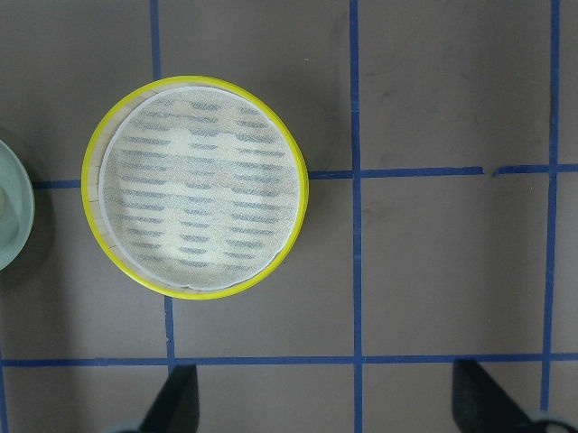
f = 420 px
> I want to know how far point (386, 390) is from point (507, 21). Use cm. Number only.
47.9
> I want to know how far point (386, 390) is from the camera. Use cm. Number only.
54.2
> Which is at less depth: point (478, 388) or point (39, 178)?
point (478, 388)
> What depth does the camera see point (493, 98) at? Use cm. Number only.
50.1
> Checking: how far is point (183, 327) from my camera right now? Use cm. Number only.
54.5
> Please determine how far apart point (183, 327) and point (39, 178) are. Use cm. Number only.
26.7
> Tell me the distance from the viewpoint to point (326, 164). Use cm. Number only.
51.6
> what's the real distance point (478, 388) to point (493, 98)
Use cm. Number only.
45.9
